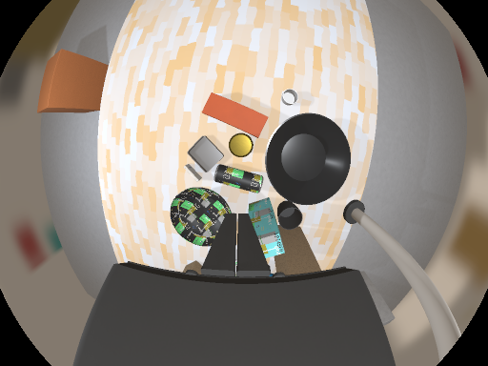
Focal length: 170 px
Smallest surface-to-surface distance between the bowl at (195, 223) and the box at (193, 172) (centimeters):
1.8 cm
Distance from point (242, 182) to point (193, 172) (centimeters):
15.2 cm
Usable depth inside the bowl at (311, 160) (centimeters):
6.4 cm
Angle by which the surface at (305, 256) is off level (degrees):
90 degrees
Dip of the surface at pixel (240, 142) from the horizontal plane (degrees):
0 degrees
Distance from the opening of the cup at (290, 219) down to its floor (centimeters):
6.7 cm
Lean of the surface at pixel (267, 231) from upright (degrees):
0 degrees
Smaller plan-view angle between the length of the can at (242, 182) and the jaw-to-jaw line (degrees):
14 degrees
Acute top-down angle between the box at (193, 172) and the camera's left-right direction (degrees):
47 degrees
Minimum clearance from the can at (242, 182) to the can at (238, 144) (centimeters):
4.6 cm
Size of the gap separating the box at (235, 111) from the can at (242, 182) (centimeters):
9.9 cm
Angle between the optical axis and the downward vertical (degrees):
15 degrees
